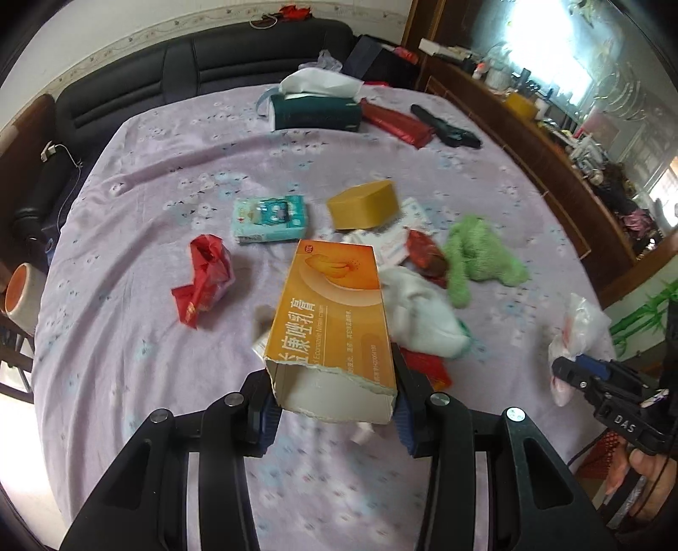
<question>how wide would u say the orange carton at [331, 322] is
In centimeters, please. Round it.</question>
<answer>roughly 4 centimeters</answer>
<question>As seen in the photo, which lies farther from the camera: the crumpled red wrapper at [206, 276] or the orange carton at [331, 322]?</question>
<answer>That's the crumpled red wrapper.</answer>
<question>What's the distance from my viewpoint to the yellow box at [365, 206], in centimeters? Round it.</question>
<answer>Depth: 24 centimeters.</answer>
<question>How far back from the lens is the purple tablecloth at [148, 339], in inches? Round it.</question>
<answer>I'd estimate 8 inches.</answer>
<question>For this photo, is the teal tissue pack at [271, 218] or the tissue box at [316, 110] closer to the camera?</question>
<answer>the teal tissue pack</answer>
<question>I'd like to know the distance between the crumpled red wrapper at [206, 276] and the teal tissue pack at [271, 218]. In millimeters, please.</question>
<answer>roughly 99 millimeters</answer>
